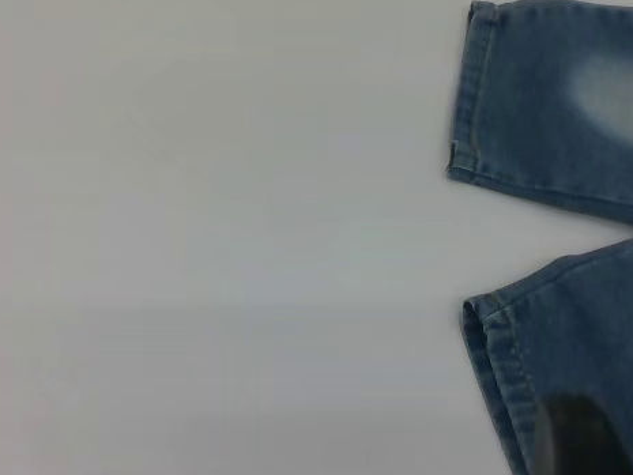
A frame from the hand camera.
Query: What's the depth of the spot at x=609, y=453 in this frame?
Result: ~0.101 m
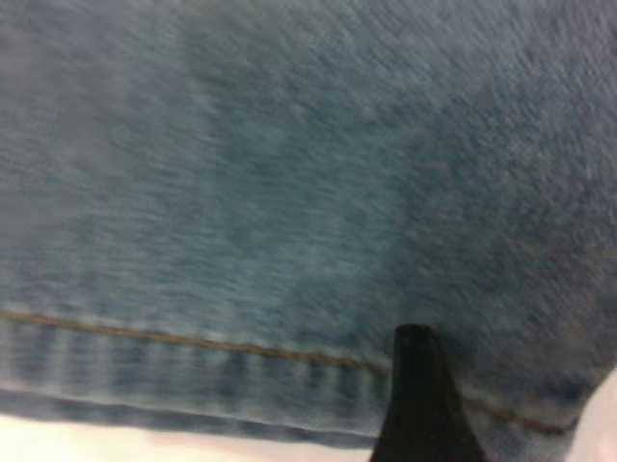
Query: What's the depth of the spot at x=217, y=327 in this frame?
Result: ~0.121 m
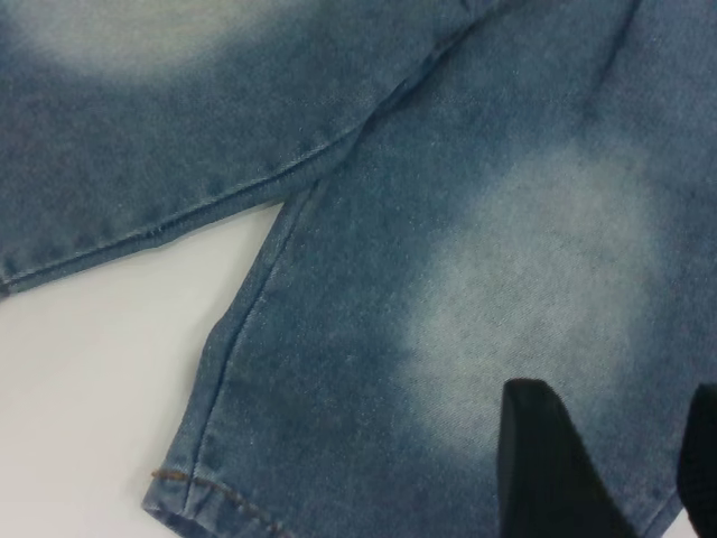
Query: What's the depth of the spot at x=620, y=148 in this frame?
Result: ~0.326 m
